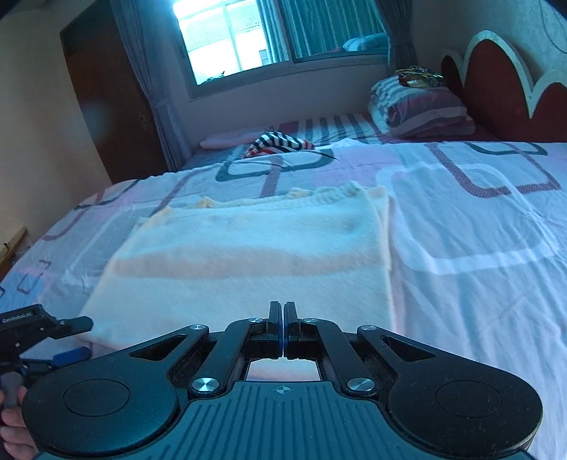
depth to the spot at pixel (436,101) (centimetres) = 104.5
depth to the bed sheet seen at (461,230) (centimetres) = 27.0
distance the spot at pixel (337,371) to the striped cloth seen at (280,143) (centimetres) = 102.1
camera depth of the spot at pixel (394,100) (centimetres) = 119.6
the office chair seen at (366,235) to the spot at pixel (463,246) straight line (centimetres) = no office chair in view
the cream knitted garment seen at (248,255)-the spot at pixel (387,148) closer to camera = cream knitted garment seen at (248,255)
